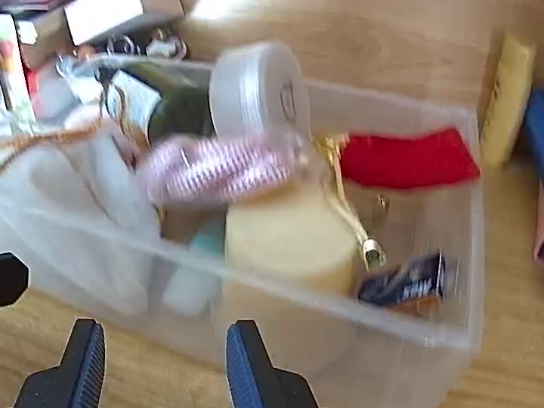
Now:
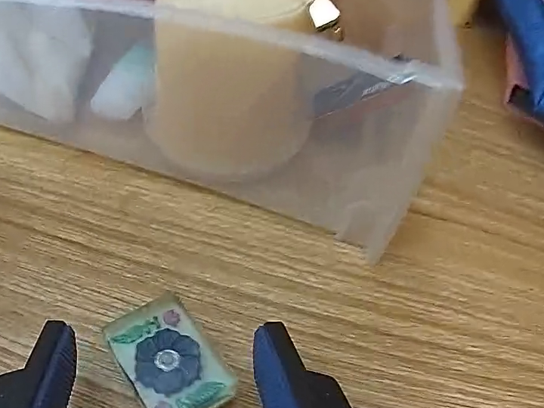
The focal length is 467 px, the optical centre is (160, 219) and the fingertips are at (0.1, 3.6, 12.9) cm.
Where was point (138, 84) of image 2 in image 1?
[205, 281]
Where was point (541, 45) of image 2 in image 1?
out of view
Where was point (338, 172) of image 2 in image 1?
[384, 367]
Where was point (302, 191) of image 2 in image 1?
[352, 384]
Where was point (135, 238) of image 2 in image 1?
out of view
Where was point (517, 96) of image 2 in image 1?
out of view
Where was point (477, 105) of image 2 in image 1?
[508, 263]
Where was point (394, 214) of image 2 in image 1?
out of view
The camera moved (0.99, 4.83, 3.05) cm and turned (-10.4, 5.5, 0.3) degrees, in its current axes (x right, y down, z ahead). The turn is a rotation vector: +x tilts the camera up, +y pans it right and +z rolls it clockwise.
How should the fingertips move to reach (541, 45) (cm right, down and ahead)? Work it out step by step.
Same point in image 1: out of view, so can't triangulate
Depth by eye ≈ 16.5 cm
Right of the camera ≈ 19.3 cm
Down from the camera ≈ -8.8 cm
Offset = (right, down, depth) - fingertips = (19.3, -8.8, 16.5) - (0.1, 3.6, 12.9) = (19.2, -12.4, 3.6) cm
Would closing now pinch that exact spot? no
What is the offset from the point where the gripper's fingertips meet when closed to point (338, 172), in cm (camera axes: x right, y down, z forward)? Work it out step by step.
Same point in image 1: (384, 367)
Lens distortion: too large to triangulate
Depth by eye ≈ 13.9 cm
Right of the camera ≈ 5.6 cm
Down from the camera ≈ -1.5 cm
Offset = (right, down, depth) - fingertips = (5.6, -1.5, 13.9) - (0.1, 3.6, 12.9) = (5.5, -5.1, 1.0) cm
Would closing now pinch that exact spot? no
